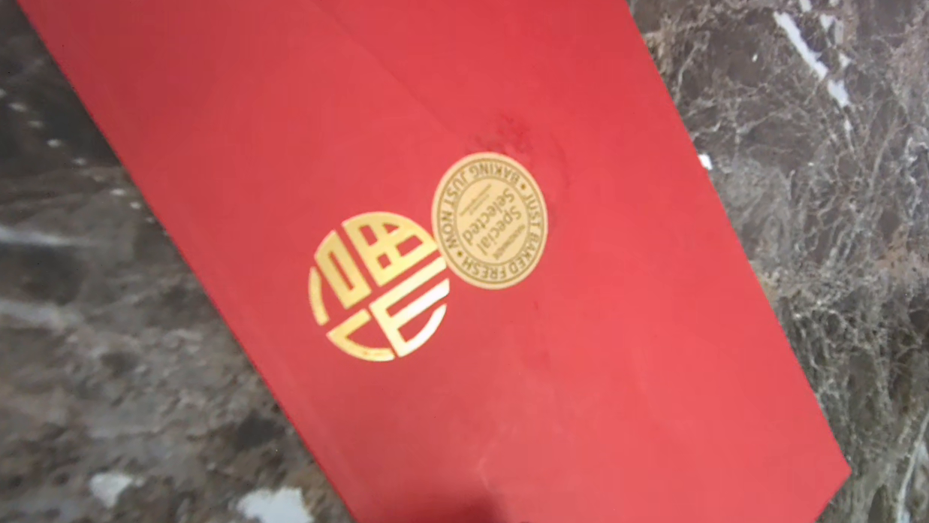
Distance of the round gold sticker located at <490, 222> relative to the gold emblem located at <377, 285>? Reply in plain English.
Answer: approx 1.0 inches
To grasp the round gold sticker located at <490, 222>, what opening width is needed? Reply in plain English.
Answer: Best guess: 1.0 inches.
